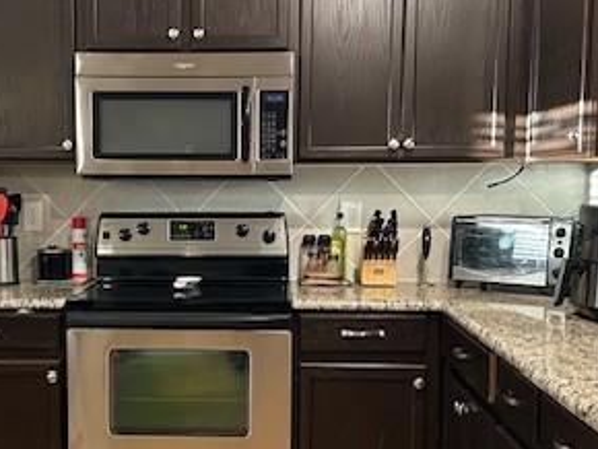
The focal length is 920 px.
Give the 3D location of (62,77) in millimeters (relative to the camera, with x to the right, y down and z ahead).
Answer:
(-875, -544, 3396)

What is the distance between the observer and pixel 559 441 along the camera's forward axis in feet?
6.24

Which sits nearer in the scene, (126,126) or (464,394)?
(464,394)

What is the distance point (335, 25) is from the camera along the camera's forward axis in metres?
3.45

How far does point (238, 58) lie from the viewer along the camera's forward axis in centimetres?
338

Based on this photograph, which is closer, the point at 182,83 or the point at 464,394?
the point at 464,394

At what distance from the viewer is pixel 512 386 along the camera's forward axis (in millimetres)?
2285

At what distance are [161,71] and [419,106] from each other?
950 mm

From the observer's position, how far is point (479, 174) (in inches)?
149

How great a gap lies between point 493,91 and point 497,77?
0.17 feet

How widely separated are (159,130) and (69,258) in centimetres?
68

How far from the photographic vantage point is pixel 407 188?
3769 mm

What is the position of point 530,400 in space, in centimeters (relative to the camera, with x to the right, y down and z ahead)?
(52, 40, 212)

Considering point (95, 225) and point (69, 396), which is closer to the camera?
point (69, 396)

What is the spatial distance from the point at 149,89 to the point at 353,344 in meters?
1.17

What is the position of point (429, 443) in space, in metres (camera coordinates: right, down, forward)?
(0.44, 0.75, 3.14)

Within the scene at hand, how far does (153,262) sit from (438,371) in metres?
1.19

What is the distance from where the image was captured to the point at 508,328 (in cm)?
256

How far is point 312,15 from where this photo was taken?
11.3 feet

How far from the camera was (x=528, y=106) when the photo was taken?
340 centimetres

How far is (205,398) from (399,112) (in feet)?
4.16
